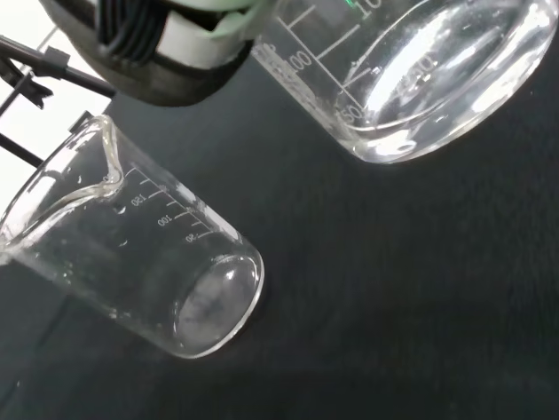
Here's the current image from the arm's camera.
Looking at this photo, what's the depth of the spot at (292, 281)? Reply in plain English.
In this image, the depth of the spot at (292, 281) is roughly 0.237 m.
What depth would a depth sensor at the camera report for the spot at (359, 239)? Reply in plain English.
The camera is separated from the spot at (359, 239) by 0.227 m.
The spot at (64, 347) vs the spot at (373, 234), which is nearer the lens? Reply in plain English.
Of the spot at (64, 347) and the spot at (373, 234), the one in front from the camera's view is the spot at (373, 234).
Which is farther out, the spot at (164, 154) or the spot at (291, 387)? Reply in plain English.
Between the spot at (164, 154) and the spot at (291, 387), the object deeper in the scene is the spot at (164, 154).
